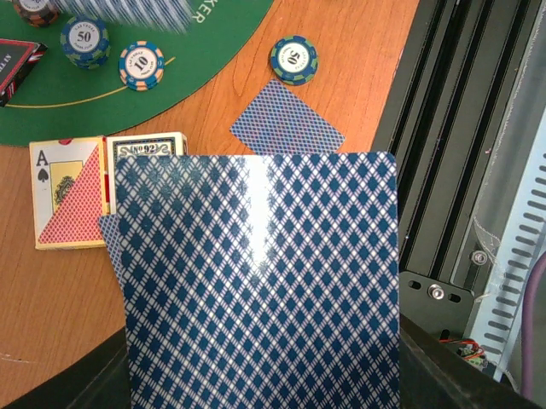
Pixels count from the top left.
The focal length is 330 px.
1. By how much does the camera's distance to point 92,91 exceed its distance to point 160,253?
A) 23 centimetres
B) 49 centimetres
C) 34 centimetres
A
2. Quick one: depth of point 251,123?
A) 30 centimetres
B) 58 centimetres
A
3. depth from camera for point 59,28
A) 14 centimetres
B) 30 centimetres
B
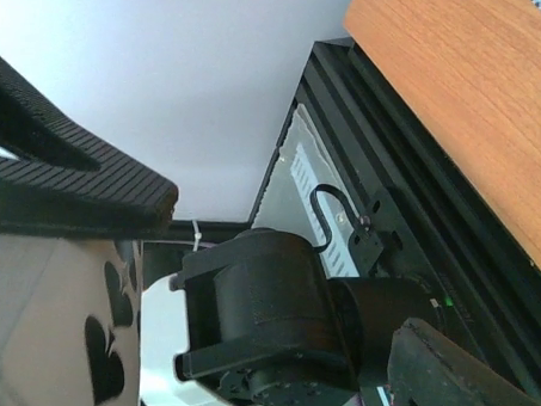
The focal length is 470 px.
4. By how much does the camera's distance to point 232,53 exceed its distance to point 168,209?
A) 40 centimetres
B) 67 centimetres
A
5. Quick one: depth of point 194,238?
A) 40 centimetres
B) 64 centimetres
B
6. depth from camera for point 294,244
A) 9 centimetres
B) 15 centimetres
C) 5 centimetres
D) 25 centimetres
D
